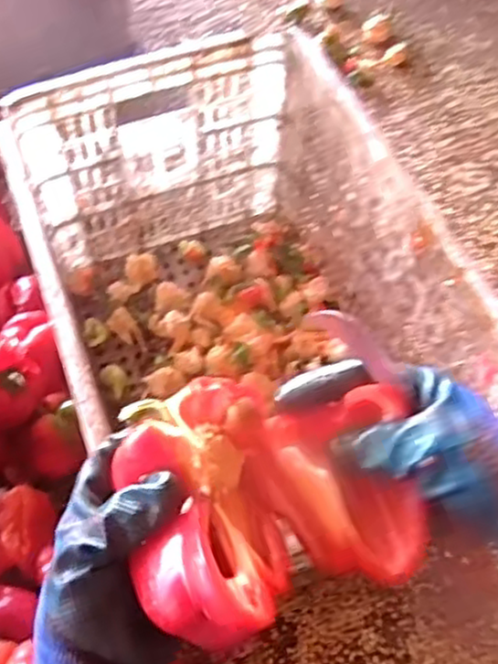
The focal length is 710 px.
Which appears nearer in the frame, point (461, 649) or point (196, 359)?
point (461, 649)

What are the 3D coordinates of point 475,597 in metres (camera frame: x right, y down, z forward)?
(0.228, 0.271, 0.731)

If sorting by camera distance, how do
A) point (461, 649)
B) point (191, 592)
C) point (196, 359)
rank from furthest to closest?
point (196, 359) → point (461, 649) → point (191, 592)

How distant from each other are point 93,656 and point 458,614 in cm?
50.6

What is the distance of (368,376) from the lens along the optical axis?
39.9cm

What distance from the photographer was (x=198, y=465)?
36.0 centimetres

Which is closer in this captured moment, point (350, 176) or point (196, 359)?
point (350, 176)

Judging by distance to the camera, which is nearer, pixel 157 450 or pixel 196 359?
pixel 157 450

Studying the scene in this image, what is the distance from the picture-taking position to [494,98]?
47.26 inches

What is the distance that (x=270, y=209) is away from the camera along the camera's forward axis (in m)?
1.013

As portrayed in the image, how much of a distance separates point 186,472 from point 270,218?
69.9 centimetres

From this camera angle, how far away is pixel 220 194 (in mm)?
968

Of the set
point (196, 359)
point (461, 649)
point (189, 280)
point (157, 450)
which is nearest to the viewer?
point (157, 450)

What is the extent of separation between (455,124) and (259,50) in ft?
1.540

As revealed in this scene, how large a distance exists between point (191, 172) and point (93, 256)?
0.559 ft

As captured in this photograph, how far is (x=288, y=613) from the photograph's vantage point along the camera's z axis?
2.354 ft

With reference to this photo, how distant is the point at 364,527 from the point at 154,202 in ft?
2.089

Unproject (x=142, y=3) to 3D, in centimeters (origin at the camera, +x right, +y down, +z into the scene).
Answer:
(-20.2, -60.4, 134.3)

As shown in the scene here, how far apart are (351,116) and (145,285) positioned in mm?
337

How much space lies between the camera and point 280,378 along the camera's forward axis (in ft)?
2.812

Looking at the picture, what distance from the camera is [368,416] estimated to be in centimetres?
39.7

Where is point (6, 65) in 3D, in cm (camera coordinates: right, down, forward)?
(-41.1, -44.7, 119.6)

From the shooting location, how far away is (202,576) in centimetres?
31.6
